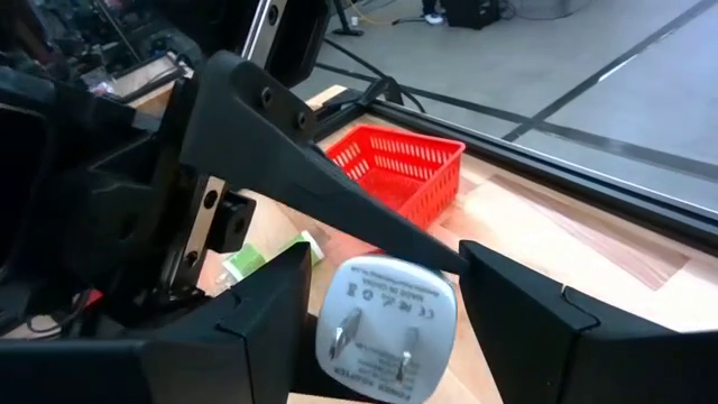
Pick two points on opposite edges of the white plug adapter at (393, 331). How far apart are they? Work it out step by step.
Actual size ≈ 2.9 cm
Opposite edges: (321, 307), (451, 350)
Size in the image = √((451 - 321)² + (350 - 307)²) = 137 px
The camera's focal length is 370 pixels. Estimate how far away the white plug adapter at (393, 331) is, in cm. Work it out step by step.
Depth = focal length × actual size / size in the image = 370 × 2.9 / 137 = 7.8 cm
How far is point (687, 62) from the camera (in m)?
1.80
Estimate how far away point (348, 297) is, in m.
0.08
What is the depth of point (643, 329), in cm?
5.7
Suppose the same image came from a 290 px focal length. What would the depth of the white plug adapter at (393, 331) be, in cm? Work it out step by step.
Depth = focal length × actual size / size in the image = 290 × 2.9 / 137 = 6.1 cm
